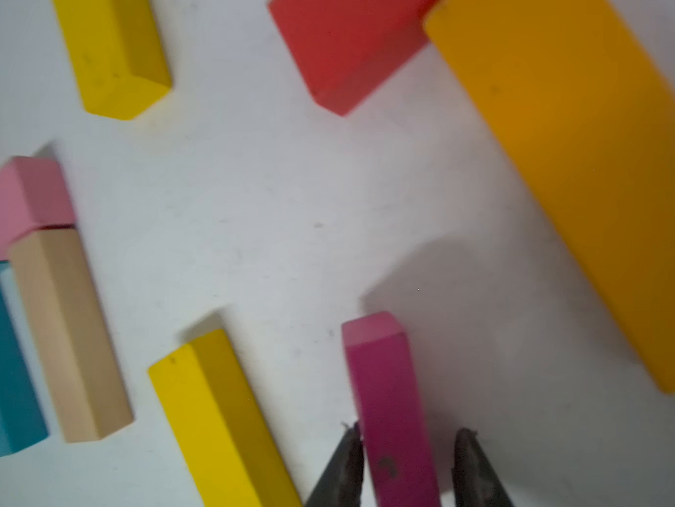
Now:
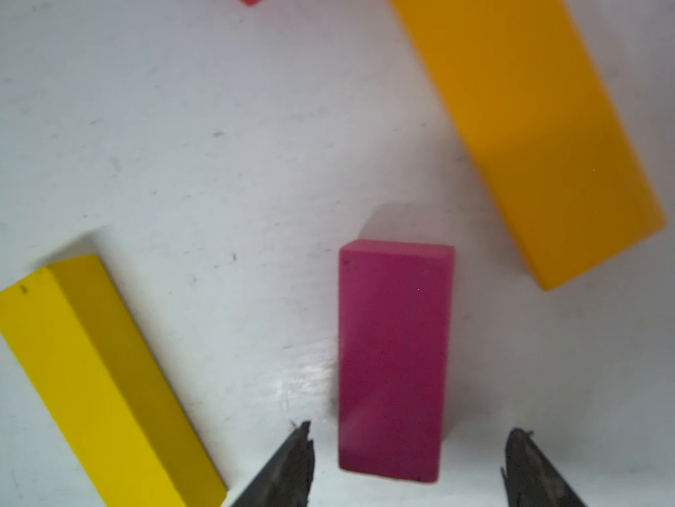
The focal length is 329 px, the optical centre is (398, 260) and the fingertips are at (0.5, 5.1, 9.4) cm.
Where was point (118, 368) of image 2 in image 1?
[237, 431]
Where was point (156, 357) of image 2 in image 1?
[265, 419]
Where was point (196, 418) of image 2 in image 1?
[297, 480]
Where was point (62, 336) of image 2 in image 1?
[198, 401]
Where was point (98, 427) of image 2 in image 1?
[221, 482]
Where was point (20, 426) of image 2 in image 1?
[165, 467]
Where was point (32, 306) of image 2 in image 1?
[178, 375]
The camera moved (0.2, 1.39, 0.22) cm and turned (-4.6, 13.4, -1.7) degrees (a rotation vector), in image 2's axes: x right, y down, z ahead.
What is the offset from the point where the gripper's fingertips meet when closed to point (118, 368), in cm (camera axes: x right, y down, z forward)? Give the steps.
In image 1: (237, 431)
Lens distortion: small, but non-square pixels can throw off triangulation
Estimated depth ~ 10.0 cm
Right of the camera ~ -8.5 cm
Down from the camera ~ 3.1 cm
Offset = (right, down, depth) - fingertips = (-8.5, 3.1, 10.0) - (0.5, 5.1, 9.4) = (-9.0, -2.0, 0.6) cm
Is that point where the fingertips would close? no
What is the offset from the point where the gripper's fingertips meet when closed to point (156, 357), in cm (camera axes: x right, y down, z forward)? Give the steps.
In image 1: (265, 419)
Lens distortion: small, but non-square pixels can throw off triangulation
Estimated depth ~ 11.1 cm
Right of the camera ~ -8.2 cm
Down from the camera ~ 3.1 cm
Offset = (right, down, depth) - fingertips = (-8.2, 3.1, 11.1) - (0.5, 5.1, 9.4) = (-8.7, -2.0, 1.7) cm
Is that point where the fingertips would close? no
